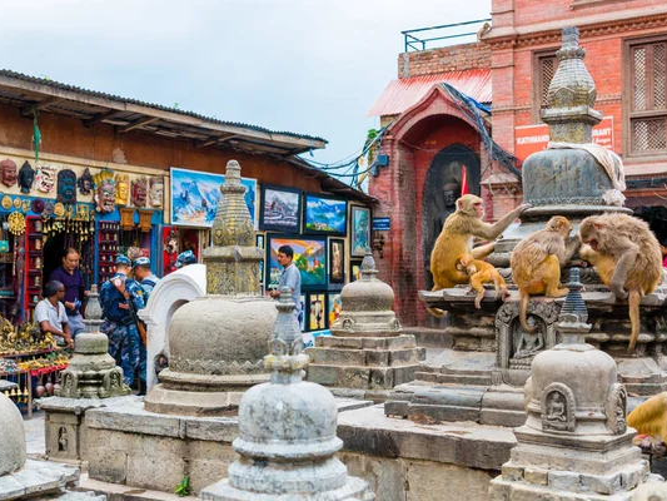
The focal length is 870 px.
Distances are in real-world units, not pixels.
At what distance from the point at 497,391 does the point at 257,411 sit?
354 centimetres

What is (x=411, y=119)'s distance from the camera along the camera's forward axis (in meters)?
22.9

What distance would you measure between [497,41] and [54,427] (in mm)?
15487

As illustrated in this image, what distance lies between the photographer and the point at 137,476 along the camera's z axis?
25.7ft

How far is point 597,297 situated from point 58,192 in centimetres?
1006

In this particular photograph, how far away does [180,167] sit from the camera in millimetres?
17235

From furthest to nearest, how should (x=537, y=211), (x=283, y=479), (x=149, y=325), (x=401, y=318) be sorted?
1. (x=401, y=318)
2. (x=149, y=325)
3. (x=537, y=211)
4. (x=283, y=479)

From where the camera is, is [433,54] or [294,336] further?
[433,54]

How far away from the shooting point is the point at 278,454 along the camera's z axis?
414 cm

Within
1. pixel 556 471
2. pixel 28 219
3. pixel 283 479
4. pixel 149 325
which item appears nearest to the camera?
pixel 283 479

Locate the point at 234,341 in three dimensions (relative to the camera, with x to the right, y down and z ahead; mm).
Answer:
(-898, 824, 7878)

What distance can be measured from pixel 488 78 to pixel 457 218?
635 inches

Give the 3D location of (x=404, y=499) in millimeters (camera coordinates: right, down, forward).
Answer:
(570, 1985, 6937)

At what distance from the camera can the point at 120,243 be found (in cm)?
1589

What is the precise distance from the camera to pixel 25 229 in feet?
45.4

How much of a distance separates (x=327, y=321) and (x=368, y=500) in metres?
16.5

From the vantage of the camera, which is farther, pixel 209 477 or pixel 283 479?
pixel 209 477

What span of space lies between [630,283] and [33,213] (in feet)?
33.0

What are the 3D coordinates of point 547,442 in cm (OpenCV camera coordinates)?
(140, 126, 570)

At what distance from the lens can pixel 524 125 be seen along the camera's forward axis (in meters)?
20.8

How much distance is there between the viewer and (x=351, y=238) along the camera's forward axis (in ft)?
72.4

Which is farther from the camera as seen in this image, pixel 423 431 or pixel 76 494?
pixel 423 431

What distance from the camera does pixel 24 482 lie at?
4.48m
